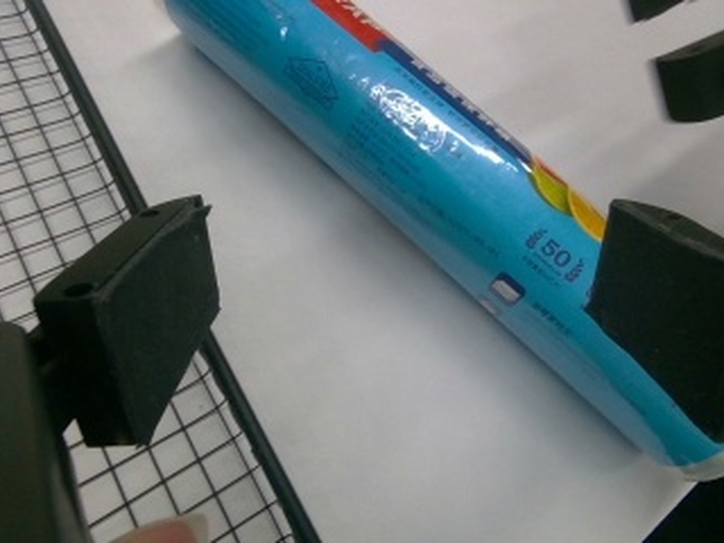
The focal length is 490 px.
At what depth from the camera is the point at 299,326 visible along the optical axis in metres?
0.20

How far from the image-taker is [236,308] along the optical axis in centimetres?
19.9

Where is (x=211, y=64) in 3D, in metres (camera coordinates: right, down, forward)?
(-0.075, -0.103, 0.247)

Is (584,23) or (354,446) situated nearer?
(354,446)

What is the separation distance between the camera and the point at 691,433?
168 millimetres

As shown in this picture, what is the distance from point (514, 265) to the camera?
17.8cm

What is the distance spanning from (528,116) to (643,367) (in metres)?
0.22

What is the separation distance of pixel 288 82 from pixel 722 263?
0.17 meters

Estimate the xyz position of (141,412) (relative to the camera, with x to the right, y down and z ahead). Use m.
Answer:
(-0.033, 0.021, 0.074)

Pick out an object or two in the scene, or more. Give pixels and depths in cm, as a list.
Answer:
- roll [431, 148]: 18.2 cm

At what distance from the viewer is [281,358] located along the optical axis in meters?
0.20

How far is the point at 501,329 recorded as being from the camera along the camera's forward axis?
218 millimetres

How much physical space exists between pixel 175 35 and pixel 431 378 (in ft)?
0.69

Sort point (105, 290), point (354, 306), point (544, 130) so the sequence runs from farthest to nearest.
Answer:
point (544, 130)
point (354, 306)
point (105, 290)

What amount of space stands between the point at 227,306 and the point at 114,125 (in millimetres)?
100

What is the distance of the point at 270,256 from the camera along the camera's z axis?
0.21 m

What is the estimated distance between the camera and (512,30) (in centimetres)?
30.2

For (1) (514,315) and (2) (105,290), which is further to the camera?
(1) (514,315)
